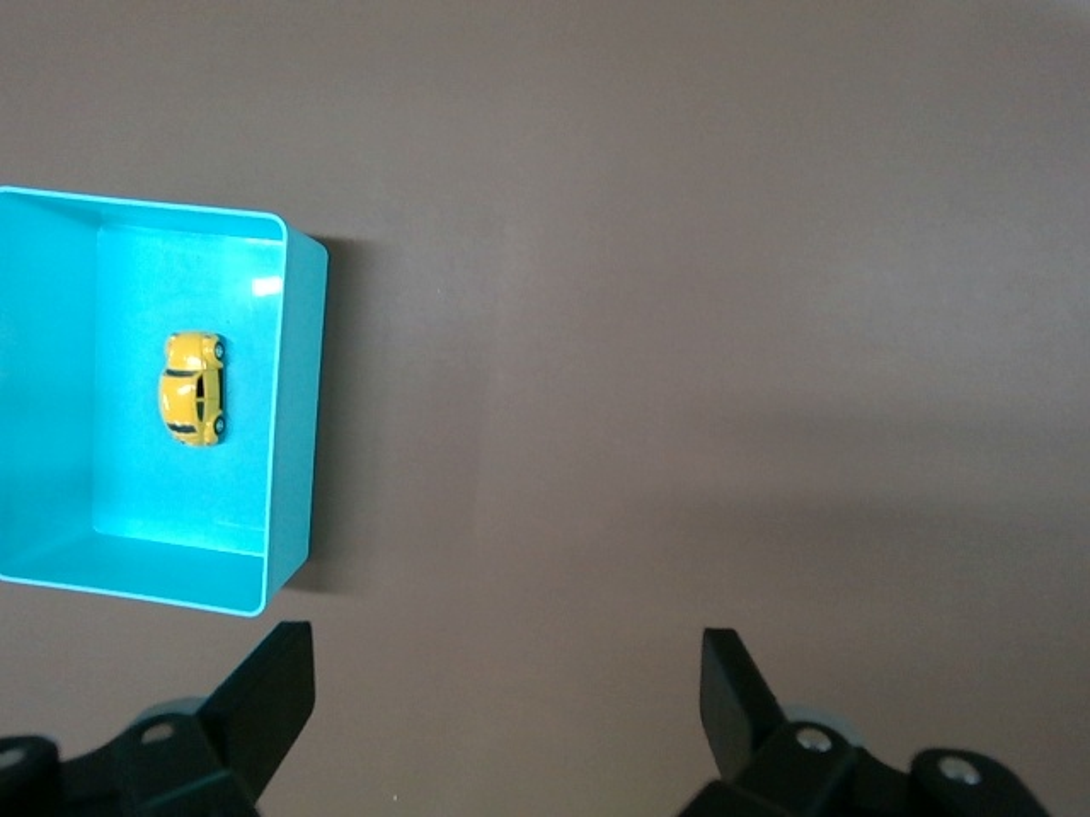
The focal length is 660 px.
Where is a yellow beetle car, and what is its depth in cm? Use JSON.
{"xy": [195, 385], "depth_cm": 57.9}
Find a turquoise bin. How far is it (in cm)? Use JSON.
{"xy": [293, 411], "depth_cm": 54.4}
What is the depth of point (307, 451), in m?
0.588
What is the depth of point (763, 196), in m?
0.556
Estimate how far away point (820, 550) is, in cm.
58.8
